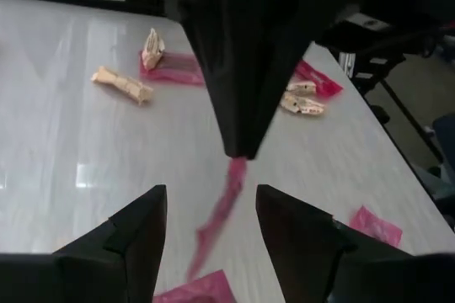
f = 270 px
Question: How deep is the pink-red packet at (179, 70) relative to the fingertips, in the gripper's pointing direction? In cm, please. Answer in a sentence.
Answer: The along-axis distance from the fingertips to the pink-red packet at (179, 70) works out to 31.3cm.

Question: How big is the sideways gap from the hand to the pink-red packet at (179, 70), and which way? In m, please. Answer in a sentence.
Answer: The sideways correction needed to align the end effector with the pink-red packet at (179, 70) is 0.026m to the left.

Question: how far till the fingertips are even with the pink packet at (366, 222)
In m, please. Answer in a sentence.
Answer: The axial distance from the jaws to the pink packet at (366, 222) is 0.173m.

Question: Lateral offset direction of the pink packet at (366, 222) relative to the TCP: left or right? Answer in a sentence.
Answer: To line up with the pink packet at (366, 222), the gripper must shift right.

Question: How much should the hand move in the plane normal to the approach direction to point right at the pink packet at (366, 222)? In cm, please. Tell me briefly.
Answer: Go 19.5cm to the right and 12.7cm down.

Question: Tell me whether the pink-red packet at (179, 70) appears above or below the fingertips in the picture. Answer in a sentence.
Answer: The pink-red packet at (179, 70) appears above the fingertips in the picture.

